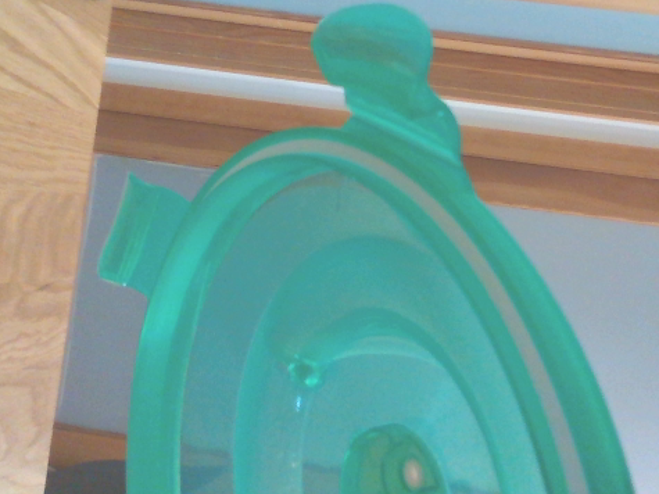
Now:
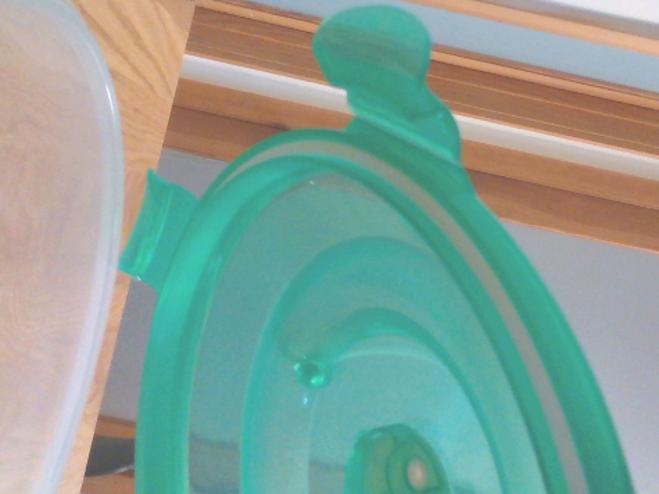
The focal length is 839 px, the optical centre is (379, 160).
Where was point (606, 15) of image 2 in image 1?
out of view
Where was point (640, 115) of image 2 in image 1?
out of view
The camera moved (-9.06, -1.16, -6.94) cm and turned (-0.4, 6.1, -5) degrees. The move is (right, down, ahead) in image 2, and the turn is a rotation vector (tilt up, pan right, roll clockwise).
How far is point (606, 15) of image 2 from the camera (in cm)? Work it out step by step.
In image 1: out of view, so can't triangulate
Depth ≈ 90.9 cm
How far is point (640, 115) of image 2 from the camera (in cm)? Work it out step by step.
In image 1: out of view, so can't triangulate
Depth ≈ 189.3 cm
